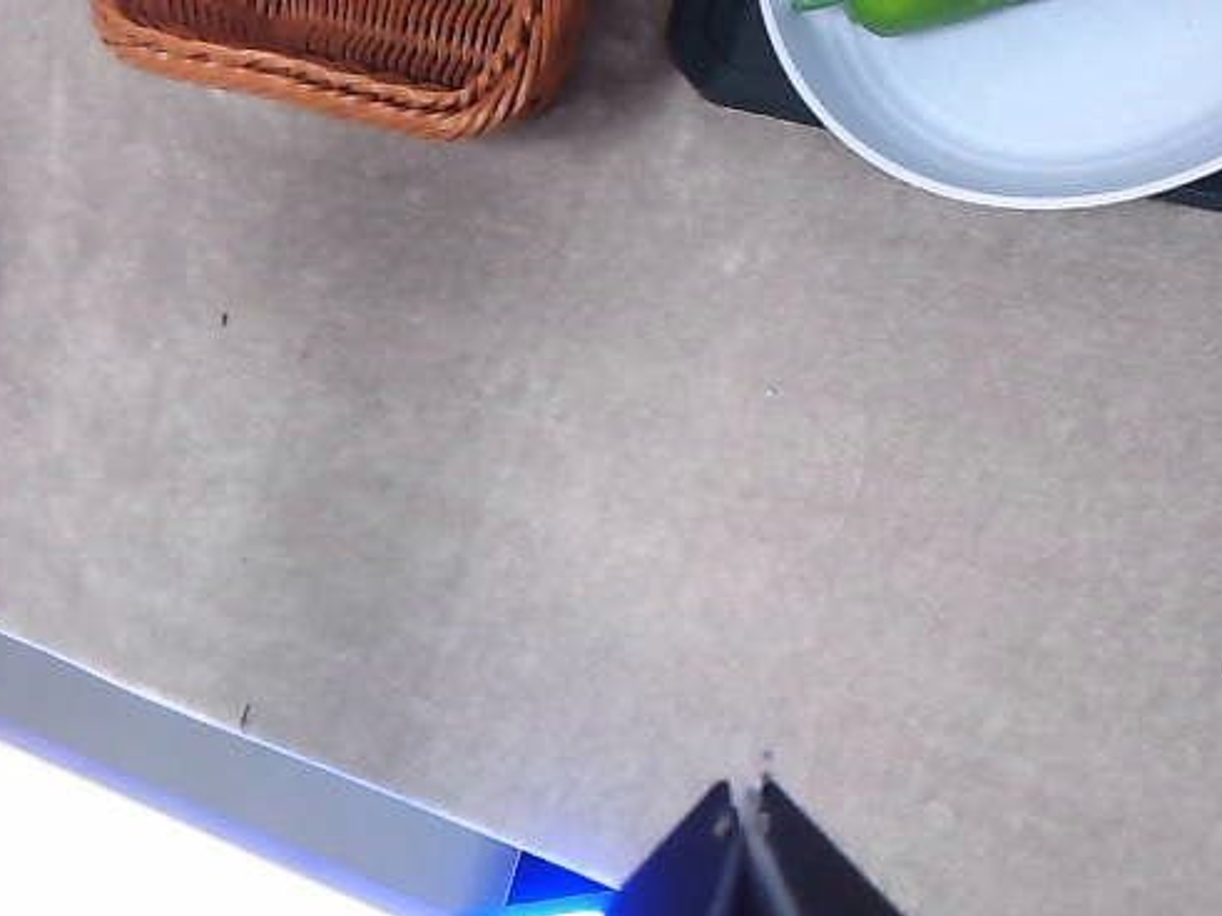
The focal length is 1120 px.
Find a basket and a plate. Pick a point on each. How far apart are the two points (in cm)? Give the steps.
Basket: at (429, 48), depth ~ 41.6 cm
Plate: at (1041, 100), depth ~ 34.7 cm
Offset in the image plane ~ 21.3 cm
Depth offset = 41.6 - 34.7 = 6.9 cm
Distance = sqrt(offset in the image plane**2 + depth offset**2) = sqrt(21.3**2 + 6.9**2) = 22.4 cm
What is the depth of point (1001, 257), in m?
0.36
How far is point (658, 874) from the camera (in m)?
0.10
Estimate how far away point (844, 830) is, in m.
0.36
